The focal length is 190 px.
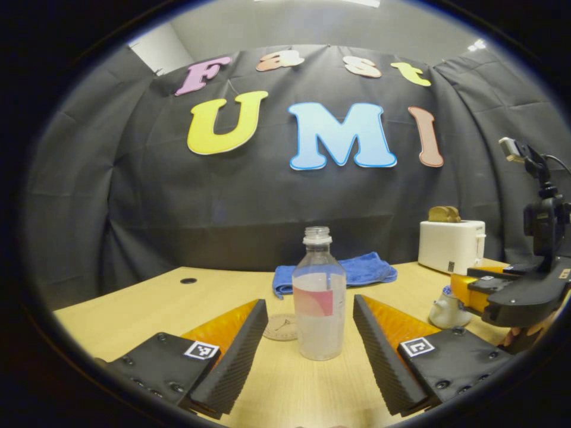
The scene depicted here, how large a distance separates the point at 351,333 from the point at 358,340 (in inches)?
1.07

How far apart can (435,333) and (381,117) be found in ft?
2.661

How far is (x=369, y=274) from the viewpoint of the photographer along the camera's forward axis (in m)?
0.468

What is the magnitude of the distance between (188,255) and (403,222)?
834 millimetres

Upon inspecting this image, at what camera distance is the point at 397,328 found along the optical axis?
7.8 centimetres

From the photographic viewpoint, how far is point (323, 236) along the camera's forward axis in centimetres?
19.9

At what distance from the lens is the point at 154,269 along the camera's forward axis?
0.679 m

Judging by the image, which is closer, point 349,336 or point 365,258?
point 349,336

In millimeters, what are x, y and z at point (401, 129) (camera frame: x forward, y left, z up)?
(592, -455, 393)

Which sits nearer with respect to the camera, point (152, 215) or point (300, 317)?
point (300, 317)

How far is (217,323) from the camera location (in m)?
0.100

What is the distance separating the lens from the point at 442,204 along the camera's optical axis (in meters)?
0.570

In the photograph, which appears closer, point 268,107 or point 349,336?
point 349,336

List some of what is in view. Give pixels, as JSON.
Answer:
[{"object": "uncapped water bottle", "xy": [319, 296]}]

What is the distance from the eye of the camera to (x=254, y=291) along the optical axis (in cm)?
48.5

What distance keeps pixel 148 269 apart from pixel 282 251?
0.653 m

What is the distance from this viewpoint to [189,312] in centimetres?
34.5

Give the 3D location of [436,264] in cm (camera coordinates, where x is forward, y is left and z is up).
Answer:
(43.1, -46.4, -17.9)
